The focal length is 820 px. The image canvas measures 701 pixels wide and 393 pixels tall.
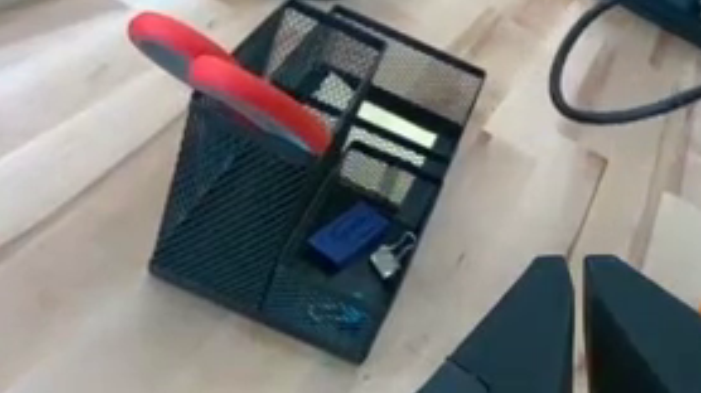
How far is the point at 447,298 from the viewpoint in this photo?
1.232 feet

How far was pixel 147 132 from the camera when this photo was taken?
1.342ft

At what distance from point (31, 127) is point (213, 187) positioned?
8.7cm

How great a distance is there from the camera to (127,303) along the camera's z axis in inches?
13.38

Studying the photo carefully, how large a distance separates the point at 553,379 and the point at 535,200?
0.378 meters

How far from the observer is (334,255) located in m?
0.369

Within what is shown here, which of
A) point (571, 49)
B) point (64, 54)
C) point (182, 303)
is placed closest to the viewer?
point (182, 303)

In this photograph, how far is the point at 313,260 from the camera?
1.220 ft

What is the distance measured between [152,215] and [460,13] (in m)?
0.338

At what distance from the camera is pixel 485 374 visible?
0.072m

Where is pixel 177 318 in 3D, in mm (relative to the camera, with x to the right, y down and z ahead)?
(-65, 47, 341)

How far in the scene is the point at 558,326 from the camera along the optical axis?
0.081 meters

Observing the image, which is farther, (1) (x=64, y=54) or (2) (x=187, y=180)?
(1) (x=64, y=54)

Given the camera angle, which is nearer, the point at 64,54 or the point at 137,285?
the point at 137,285

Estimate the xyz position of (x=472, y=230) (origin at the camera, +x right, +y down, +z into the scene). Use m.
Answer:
(0.063, 0.017, 0.411)

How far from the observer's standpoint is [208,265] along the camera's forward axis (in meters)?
0.355

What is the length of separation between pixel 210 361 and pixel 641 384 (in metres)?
0.273

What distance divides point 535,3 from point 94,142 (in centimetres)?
40.7

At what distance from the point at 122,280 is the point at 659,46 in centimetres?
49.2

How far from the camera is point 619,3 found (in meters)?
0.687

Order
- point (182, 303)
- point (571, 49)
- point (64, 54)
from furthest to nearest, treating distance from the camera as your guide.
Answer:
point (571, 49) > point (64, 54) > point (182, 303)

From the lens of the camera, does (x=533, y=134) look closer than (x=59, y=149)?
No

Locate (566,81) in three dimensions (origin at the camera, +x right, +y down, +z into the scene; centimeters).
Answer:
(15.7, -8.3, 57.4)
